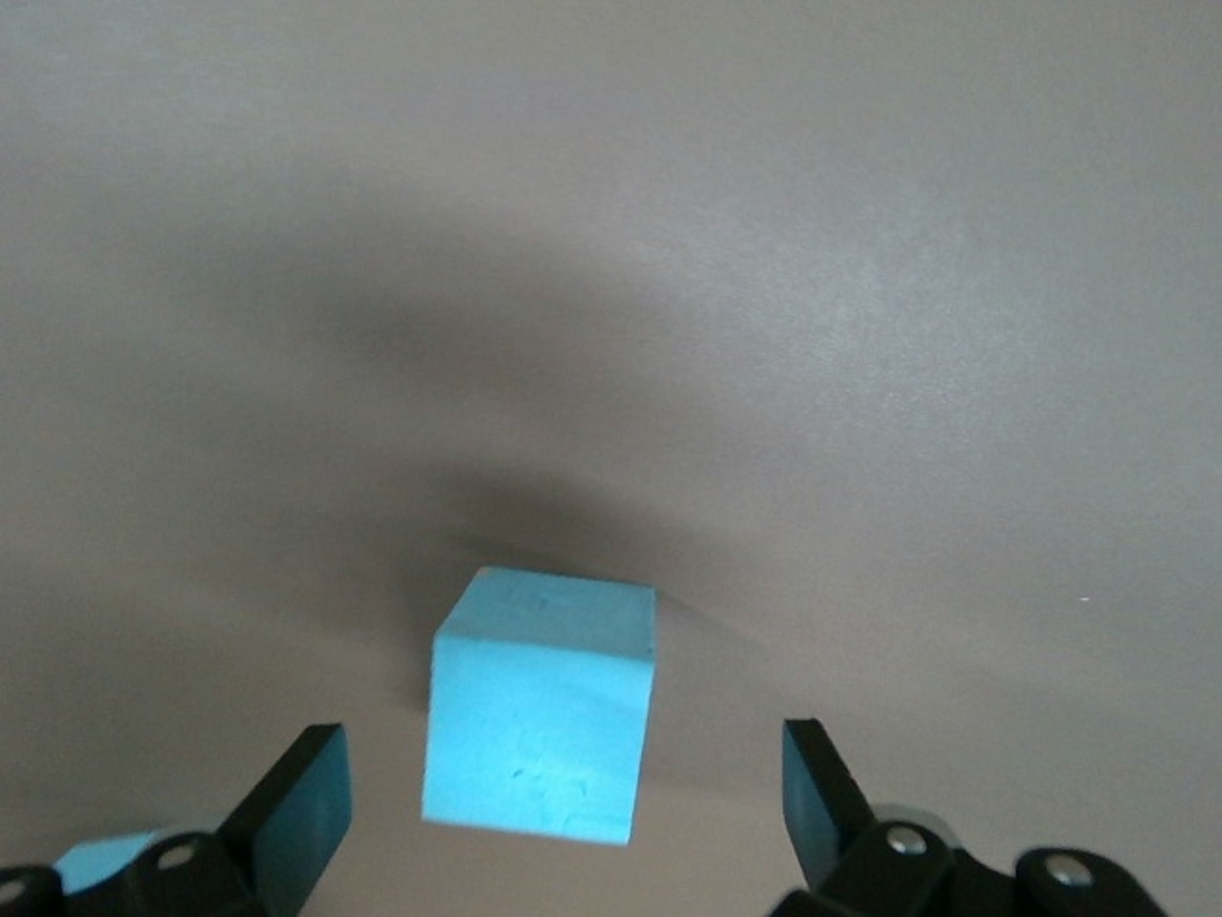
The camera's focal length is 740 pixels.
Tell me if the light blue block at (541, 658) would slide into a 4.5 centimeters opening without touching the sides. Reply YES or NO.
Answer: NO
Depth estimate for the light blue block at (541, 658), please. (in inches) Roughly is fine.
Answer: 8 inches
